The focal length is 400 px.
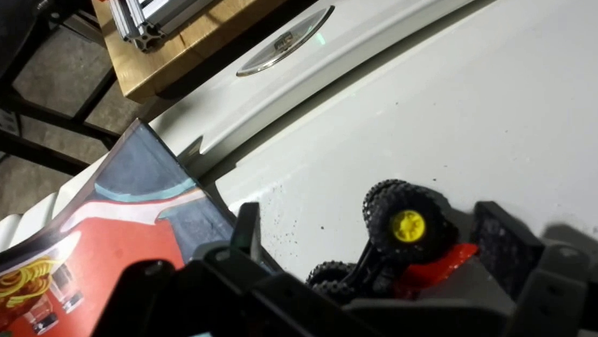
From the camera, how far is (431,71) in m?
0.216

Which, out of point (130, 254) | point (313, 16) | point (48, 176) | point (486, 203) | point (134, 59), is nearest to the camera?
point (486, 203)

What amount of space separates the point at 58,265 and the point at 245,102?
0.554 feet

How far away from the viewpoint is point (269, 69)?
307 mm

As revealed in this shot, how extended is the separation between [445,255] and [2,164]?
7.173ft

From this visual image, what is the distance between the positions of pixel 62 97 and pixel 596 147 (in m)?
1.955

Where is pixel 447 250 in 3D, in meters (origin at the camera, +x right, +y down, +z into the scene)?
(0.060, 0.033, 0.161)

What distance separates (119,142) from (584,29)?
27.9 cm

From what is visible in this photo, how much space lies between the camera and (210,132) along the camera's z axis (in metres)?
0.291

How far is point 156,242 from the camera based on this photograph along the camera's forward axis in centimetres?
24.8

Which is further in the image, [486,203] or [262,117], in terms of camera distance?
[262,117]

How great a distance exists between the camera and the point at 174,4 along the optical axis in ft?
1.400

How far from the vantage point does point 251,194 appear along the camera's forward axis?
24.2 cm

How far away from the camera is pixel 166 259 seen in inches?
9.57

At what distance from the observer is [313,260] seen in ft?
0.727

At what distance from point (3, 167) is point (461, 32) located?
2150mm

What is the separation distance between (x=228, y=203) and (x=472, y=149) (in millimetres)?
143

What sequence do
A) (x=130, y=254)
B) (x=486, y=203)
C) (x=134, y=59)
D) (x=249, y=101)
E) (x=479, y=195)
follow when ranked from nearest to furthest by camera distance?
(x=486, y=203) < (x=479, y=195) < (x=130, y=254) < (x=249, y=101) < (x=134, y=59)

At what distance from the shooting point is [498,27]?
0.209m

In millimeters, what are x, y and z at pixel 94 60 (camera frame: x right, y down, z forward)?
(-881, -463, 1687)

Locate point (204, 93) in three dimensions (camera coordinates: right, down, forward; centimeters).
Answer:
(-8.5, -6.7, 35.2)

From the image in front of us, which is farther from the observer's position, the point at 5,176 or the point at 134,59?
the point at 5,176

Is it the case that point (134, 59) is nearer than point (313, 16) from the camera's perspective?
No
